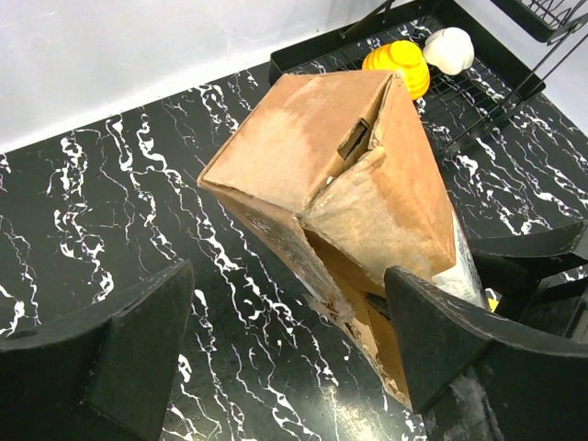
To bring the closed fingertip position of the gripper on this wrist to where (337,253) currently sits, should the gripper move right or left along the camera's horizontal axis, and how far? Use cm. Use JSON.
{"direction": "right", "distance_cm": 2.0}

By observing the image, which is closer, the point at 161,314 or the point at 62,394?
the point at 62,394

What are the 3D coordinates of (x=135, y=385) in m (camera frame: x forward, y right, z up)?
(0.092, -0.042, -0.042)

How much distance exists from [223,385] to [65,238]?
298 millimetres

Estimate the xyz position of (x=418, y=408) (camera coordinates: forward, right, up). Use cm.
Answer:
(10.9, 3.8, -5.6)

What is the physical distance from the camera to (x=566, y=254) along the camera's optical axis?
0.571 ft

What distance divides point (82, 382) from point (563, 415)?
8.5cm

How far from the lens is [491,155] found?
635mm

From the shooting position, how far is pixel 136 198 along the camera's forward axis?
53.0 cm

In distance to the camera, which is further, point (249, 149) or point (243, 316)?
point (243, 316)

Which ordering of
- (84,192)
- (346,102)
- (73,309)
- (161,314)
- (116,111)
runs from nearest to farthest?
1. (161,314)
2. (346,102)
3. (73,309)
4. (84,192)
5. (116,111)

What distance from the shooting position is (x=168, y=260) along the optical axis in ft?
1.636

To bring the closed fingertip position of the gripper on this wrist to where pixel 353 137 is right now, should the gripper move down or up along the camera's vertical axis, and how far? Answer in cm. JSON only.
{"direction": "up", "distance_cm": 5.0}

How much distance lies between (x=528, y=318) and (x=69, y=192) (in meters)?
0.574

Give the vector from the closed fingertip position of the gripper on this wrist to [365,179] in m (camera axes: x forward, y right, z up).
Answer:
(-0.028, 0.026, 0.034)

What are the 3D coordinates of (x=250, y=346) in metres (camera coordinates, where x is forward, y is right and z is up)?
(0.466, -0.059, -0.160)

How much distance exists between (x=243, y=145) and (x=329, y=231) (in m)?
0.061

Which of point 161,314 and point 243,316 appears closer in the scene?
point 161,314

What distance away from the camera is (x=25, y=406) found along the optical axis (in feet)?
0.190

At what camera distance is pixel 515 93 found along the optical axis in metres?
0.669

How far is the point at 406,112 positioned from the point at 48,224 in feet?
1.755

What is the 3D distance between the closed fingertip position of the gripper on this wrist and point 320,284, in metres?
0.018

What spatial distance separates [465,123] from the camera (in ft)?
2.159

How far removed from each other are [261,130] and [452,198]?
0.510 m

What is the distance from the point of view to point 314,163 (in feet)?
0.418

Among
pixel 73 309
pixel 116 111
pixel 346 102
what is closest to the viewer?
pixel 346 102

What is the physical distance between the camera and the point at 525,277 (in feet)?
0.689
